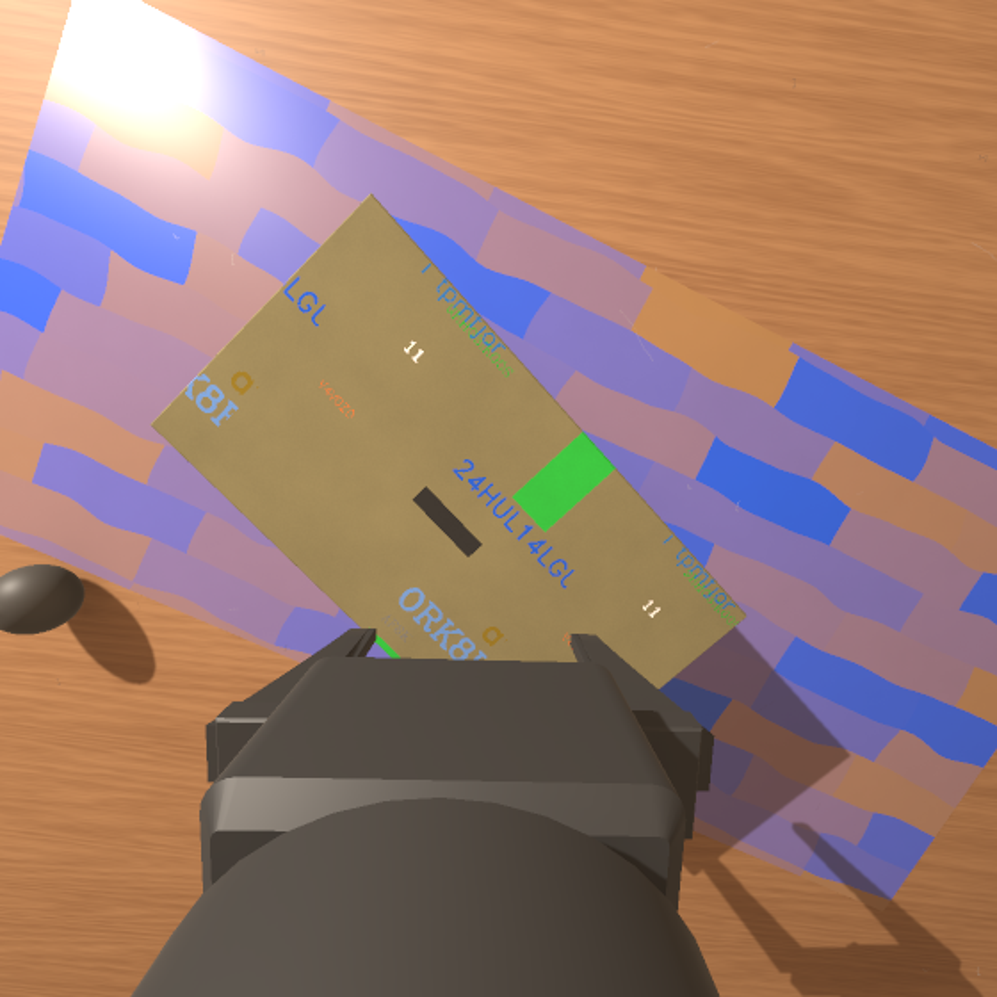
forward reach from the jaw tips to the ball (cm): 9.3
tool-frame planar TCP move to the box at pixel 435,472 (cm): left by 1.6; up by 5.3
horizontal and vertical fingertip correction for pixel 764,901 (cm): right by 20.1; down by 25.7
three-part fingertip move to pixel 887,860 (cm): right by 28.4; down by 22.4; forward by 12.6
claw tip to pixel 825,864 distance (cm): 35.4
